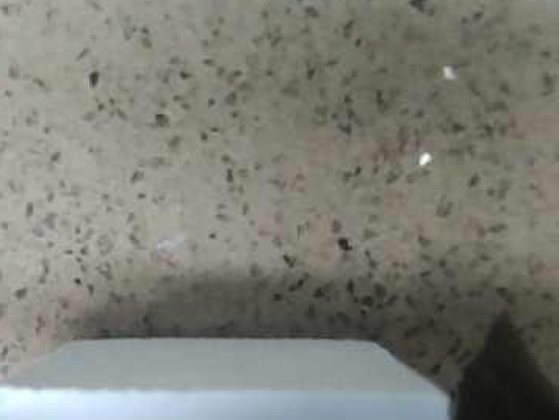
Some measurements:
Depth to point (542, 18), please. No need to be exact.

0.16 m

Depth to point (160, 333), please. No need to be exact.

0.15 m

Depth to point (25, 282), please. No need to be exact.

0.15 m

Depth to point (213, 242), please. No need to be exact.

0.15 m

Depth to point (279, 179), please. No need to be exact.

0.16 m

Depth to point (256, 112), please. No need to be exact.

0.16 m

